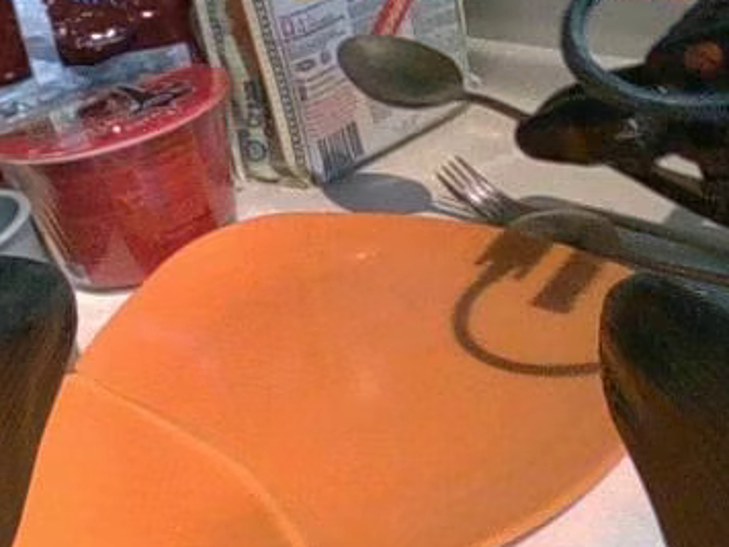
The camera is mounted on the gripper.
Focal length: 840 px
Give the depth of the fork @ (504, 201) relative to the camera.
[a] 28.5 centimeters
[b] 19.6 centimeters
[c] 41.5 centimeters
[c] 41.5 centimeters
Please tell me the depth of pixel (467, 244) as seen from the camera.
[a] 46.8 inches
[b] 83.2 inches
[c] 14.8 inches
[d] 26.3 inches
[c] 14.8 inches
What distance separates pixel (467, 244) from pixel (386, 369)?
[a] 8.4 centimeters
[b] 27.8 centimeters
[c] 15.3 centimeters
[a] 8.4 centimeters
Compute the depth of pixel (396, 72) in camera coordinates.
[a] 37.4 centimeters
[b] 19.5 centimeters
[a] 37.4 centimeters
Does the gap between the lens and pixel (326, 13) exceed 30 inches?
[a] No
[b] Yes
[a] No
